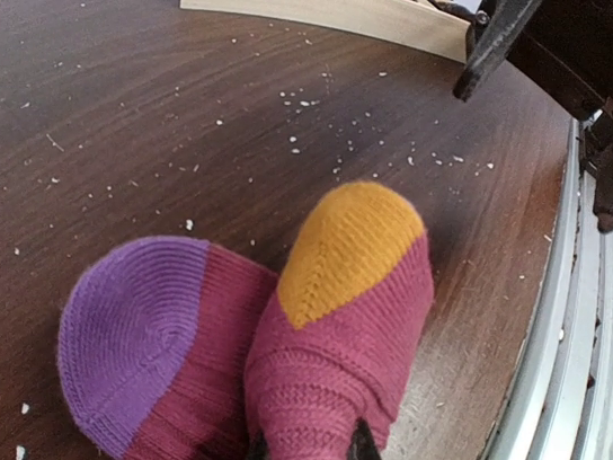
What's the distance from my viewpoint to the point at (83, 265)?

Approximately 128 millimeters.

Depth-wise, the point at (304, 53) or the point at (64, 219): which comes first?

The point at (64, 219).

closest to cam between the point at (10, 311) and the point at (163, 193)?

The point at (10, 311).

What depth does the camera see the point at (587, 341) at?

Approximately 180 millimeters.

